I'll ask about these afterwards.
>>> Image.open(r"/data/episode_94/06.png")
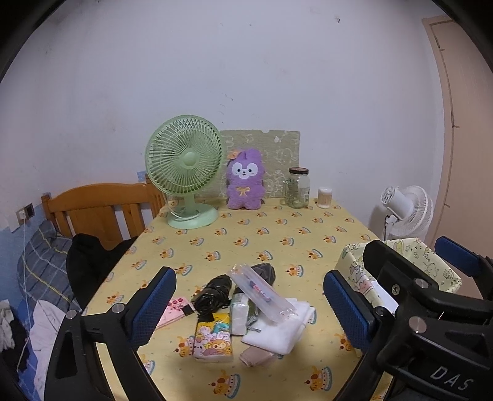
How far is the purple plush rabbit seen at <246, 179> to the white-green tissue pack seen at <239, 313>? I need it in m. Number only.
0.497

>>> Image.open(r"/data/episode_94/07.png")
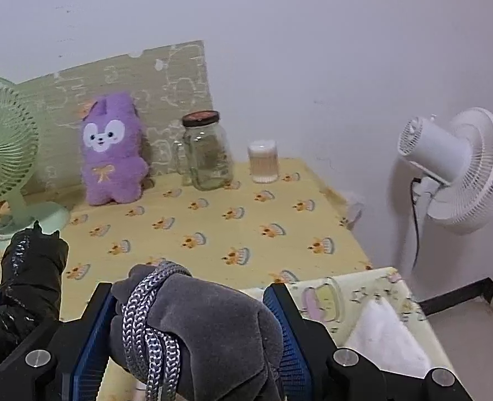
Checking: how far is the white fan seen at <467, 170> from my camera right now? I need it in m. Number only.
0.619

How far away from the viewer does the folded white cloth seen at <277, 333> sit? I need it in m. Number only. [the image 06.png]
0.201

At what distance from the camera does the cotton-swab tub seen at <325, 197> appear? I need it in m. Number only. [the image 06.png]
0.665

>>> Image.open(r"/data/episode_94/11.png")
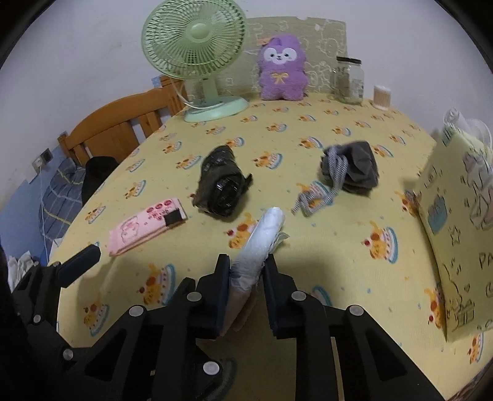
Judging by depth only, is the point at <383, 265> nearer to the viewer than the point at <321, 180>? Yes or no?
Yes

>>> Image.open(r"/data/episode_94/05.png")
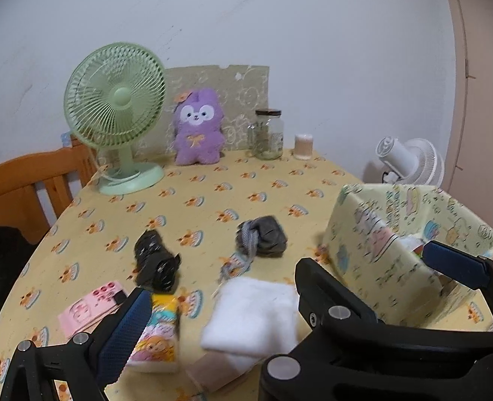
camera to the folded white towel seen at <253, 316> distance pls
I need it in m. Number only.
0.163

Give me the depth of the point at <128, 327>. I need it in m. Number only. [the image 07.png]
0.087

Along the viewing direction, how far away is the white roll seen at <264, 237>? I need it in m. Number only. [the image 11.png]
0.117

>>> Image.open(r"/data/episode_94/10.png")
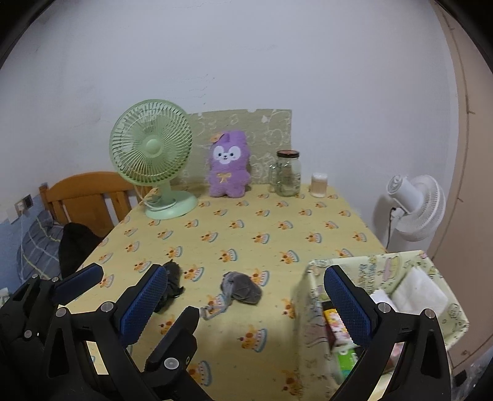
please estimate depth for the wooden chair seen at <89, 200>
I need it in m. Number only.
0.720

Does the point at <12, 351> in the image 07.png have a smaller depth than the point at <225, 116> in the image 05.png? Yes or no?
Yes

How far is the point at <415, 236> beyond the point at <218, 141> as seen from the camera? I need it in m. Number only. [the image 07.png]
0.134

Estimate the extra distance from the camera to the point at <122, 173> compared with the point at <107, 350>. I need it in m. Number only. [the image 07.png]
0.530

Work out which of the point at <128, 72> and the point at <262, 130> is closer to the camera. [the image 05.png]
point at <128, 72>

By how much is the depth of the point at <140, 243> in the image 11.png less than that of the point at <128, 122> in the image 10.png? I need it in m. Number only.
0.171

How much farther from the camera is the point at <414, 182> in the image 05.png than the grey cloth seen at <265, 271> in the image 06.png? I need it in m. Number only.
0.366

